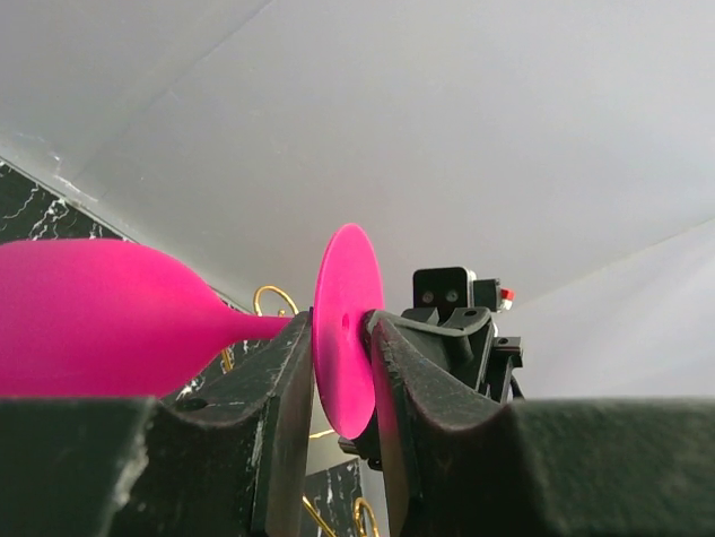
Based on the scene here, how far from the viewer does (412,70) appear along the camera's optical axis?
623 mm

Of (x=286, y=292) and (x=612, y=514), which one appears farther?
(x=286, y=292)

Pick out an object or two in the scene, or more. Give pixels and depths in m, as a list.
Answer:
- bowl [96,313]: 0.155 m

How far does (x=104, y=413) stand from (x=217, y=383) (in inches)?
2.29

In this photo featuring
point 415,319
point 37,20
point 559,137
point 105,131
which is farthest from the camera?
point 559,137

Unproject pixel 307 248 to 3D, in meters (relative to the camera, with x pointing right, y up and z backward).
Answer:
(-0.093, 0.038, -0.828)

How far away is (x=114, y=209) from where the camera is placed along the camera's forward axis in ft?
2.312

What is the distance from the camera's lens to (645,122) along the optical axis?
71.4 cm

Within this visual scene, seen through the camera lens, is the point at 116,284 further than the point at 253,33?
No

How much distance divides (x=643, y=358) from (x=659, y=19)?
0.526 m

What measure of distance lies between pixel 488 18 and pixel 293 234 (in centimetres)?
45.0

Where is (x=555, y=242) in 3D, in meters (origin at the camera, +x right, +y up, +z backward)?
(0.394, 0.052, -0.888)

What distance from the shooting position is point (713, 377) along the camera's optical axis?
27.09 inches

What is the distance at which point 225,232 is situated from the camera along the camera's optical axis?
772 mm

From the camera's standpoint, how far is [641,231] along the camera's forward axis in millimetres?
888

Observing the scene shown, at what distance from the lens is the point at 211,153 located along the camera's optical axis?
0.668 m

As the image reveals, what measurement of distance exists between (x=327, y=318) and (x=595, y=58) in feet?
2.242

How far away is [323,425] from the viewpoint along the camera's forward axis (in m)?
0.646
